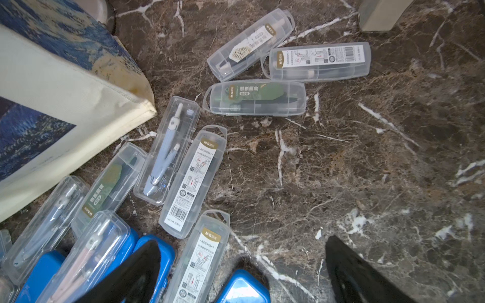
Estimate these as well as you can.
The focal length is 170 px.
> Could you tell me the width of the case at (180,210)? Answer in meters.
approximately 0.045 meters
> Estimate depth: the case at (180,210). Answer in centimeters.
approximately 20.9 centimeters
